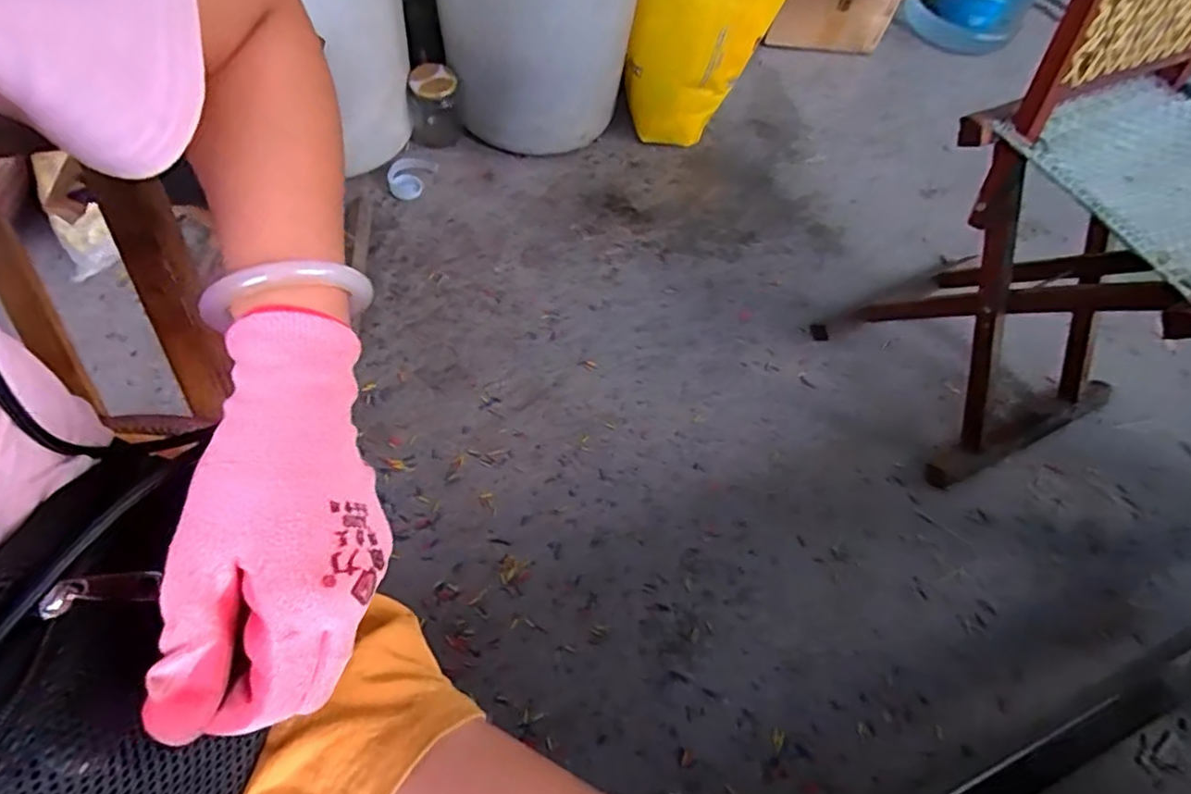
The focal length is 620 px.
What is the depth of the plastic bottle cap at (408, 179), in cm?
116.4
